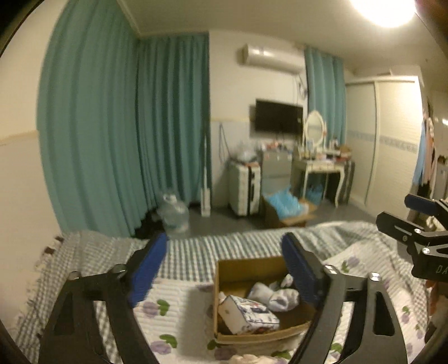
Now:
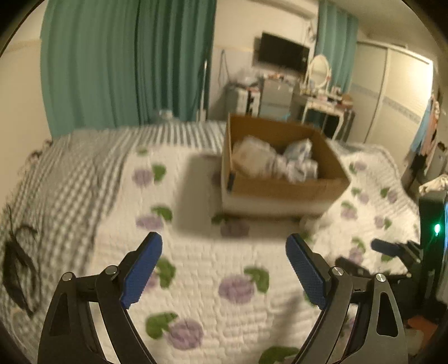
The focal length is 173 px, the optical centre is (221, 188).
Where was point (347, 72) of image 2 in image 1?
[341, 121]
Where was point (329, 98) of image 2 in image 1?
[328, 155]
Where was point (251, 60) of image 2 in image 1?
[248, 131]
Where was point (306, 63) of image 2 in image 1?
[302, 123]
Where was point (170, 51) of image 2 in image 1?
[170, 127]
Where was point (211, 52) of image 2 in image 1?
[209, 126]
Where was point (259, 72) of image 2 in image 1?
[257, 143]
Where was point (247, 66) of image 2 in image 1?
[245, 137]
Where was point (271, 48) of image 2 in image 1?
[266, 115]
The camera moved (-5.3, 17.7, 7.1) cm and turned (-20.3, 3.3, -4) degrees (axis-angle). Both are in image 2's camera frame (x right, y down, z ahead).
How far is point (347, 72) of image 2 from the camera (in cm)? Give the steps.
Same point in image 1: (341, 121)
Lens distortion: too large to triangulate
Depth by eye: about 171.1 cm
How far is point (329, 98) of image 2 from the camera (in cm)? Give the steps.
Same point in image 1: (328, 155)
Lens distortion: too large to triangulate
Depth by eye: about 183.1 cm
